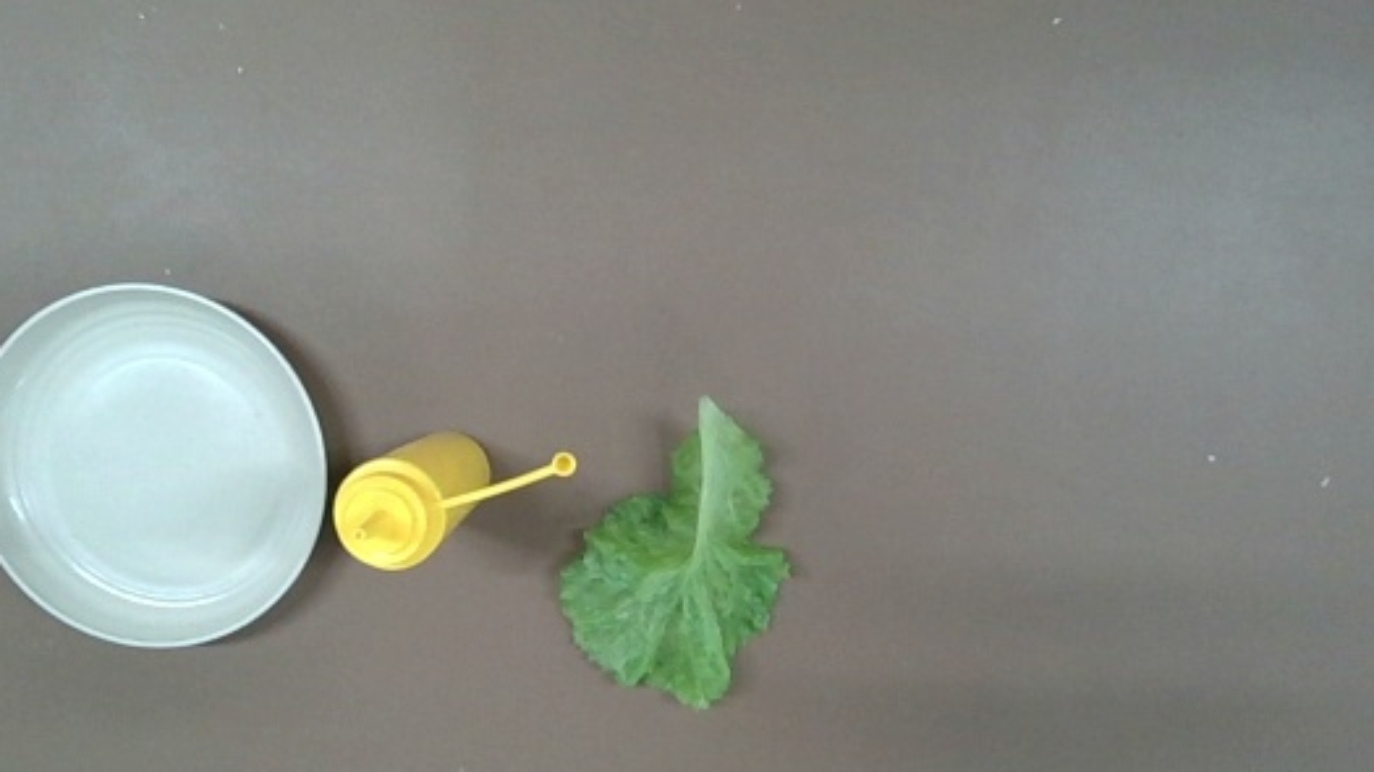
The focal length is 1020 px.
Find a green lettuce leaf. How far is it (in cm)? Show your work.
Location: (671, 587)
Edges: (607, 669), (767, 483)
Size in pixels = √((767 − 607)² + (669 − 483)²) = 245 px
Actual size ≈ 13.6 cm
Distance from the camera = focal length × actual size ÷ size in pixels = 1020 × 13.6 ÷ 245 = 56.6 cm
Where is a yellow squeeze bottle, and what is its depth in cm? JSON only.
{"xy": [401, 503], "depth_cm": 41.3}
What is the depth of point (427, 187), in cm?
54.5
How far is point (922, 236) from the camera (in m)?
0.540
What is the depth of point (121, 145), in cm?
54.7
